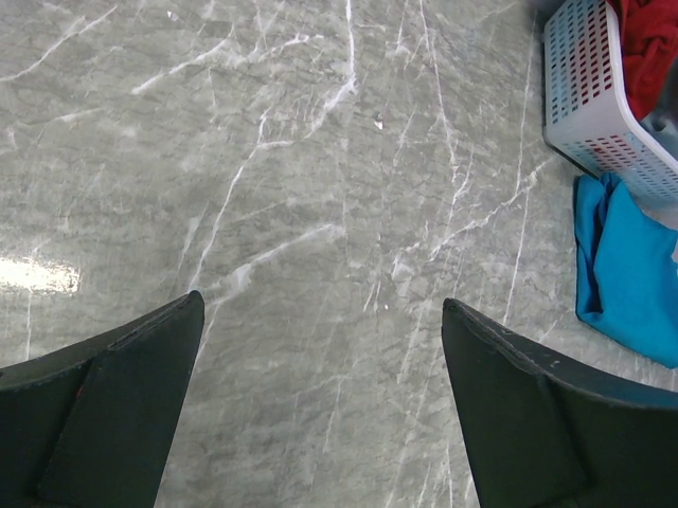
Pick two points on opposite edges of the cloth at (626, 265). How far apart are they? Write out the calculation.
Physical span ≈ 20.0 cm
Edges: (626, 188), (626, 346)
Span in pixels = 346 − 188 = 158 px
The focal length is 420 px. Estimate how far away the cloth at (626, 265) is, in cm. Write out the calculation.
Depth = focal length × physical span / span in pixels = 420 × 20.0 / 158 = 53.2 cm
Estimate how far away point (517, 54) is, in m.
0.52
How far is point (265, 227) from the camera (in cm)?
28.5
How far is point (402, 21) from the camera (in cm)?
40.5
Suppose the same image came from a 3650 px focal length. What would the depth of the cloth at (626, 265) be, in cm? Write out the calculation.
Depth = focal length × physical span / span in pixels = 3650 × 20.0 / 158 = 462.0 cm
